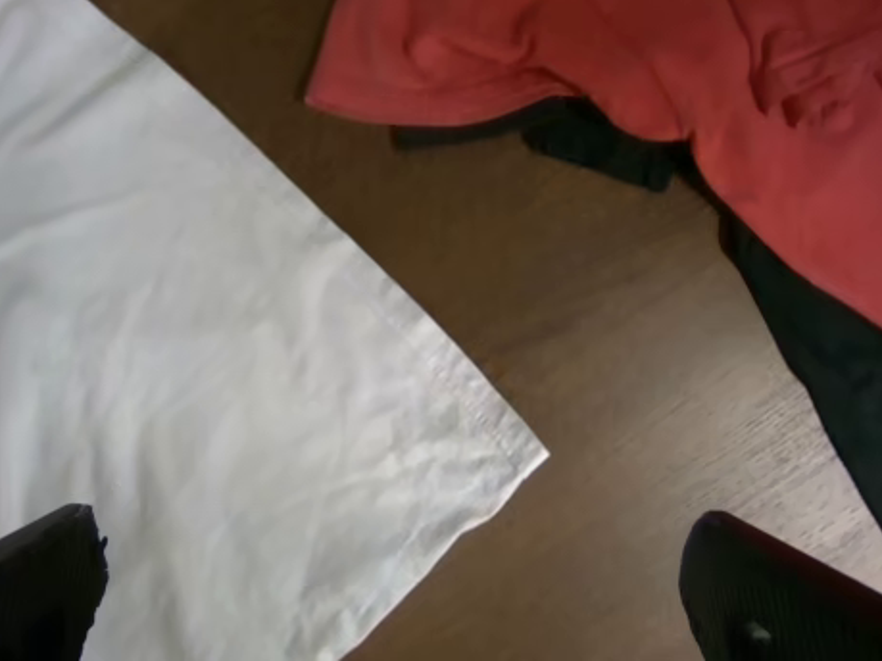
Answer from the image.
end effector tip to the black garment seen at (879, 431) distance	0.371 metres.
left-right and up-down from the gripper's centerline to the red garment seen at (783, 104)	Right 0.208 metres, up 0.035 metres.
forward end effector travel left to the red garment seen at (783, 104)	0.279 metres.
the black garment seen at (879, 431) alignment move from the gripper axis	Right 0.271 metres, down 0.132 metres.
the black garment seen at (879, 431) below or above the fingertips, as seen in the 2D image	Above.
